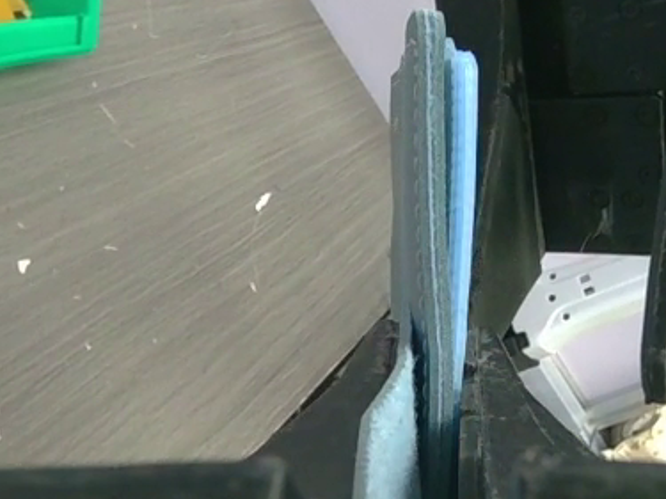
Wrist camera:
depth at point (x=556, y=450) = 8.2 cm
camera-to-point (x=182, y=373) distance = 54.8 cm
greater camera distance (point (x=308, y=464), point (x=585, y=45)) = Point (x=585, y=45)
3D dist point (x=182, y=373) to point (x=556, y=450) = 48.8 cm
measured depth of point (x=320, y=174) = 77.2 cm
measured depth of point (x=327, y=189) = 76.9 cm
